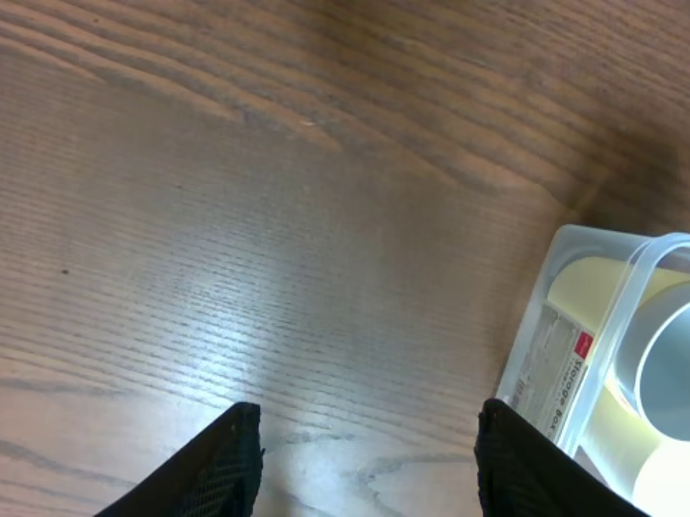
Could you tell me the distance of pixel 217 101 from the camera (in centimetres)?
26.3

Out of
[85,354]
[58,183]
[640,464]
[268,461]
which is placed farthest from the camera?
[268,461]

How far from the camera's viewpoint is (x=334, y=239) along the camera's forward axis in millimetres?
288

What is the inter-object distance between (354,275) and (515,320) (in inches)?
4.54

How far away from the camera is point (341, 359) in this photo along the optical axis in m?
0.307

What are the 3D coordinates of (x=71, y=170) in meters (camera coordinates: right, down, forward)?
(-0.153, -0.050, 0.264)

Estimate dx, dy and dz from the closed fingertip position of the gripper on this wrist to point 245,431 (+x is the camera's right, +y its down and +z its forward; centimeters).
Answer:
(-2.0, -0.2, -1.0)

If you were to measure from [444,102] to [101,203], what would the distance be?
208mm

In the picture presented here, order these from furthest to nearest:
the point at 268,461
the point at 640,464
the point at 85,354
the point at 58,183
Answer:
the point at 268,461 → the point at 85,354 → the point at 58,183 → the point at 640,464

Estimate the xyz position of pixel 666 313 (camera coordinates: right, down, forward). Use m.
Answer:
(0.145, 0.025, 0.204)

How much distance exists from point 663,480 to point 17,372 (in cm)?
37.8

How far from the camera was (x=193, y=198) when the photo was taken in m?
0.274

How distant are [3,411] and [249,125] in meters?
0.234

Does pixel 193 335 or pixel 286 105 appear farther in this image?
pixel 193 335

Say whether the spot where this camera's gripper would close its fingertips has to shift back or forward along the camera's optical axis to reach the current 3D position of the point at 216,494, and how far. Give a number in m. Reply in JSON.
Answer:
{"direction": "back", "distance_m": 0.025}

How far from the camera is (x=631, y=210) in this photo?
0.992 ft

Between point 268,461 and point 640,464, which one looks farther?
point 268,461

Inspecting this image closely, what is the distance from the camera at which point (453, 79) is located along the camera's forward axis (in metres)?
0.272

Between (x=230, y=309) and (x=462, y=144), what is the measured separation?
6.87 inches

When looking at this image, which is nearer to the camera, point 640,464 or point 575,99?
point 640,464

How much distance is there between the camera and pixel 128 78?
0.841ft

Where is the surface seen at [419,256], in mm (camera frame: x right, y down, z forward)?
(47, -1, 296)

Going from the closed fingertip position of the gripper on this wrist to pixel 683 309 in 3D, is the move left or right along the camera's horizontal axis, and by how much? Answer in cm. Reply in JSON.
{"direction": "right", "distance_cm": 14.9}

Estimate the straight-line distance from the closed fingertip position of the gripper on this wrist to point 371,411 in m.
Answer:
0.234

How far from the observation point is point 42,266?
0.276 meters

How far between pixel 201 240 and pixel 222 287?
31mm

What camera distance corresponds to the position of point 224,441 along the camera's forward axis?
7.5 cm
